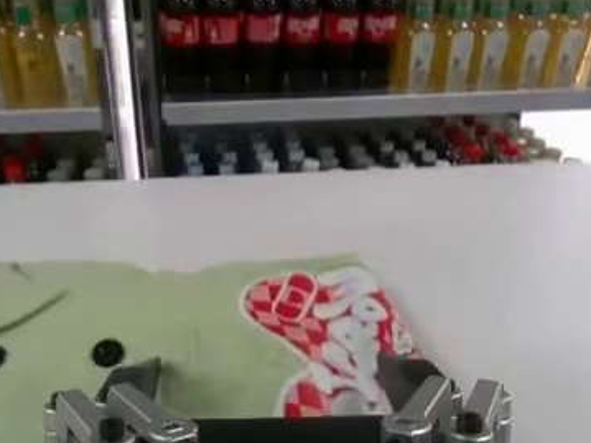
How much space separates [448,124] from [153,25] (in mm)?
694

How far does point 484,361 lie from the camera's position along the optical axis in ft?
0.94

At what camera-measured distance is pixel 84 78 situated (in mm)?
936

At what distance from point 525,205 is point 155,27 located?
28.86 inches

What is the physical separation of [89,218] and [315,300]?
0.683ft

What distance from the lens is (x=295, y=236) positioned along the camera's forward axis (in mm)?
400

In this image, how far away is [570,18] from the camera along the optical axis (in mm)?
1077

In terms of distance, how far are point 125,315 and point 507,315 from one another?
218 millimetres

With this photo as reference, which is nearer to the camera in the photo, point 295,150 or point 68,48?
point 68,48

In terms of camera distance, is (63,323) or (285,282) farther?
(285,282)

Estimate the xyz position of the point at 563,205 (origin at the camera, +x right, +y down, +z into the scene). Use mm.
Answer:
(220, -13, 465)

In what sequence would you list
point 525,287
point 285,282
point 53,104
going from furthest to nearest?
point 53,104
point 525,287
point 285,282

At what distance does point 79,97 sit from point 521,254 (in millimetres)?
808

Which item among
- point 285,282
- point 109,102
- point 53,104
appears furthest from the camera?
point 53,104

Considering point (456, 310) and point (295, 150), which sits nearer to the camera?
point (456, 310)

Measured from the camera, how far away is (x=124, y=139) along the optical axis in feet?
2.86

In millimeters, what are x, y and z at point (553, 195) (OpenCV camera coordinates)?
(220, -22, 482)

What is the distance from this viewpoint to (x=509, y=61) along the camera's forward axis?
1083 mm

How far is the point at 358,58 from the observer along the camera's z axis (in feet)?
3.39

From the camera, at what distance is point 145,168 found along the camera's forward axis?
0.91 m

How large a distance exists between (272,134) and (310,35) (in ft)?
1.02

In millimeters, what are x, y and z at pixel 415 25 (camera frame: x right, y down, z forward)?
(214, -351, 1017)

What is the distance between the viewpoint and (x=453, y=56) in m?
1.05
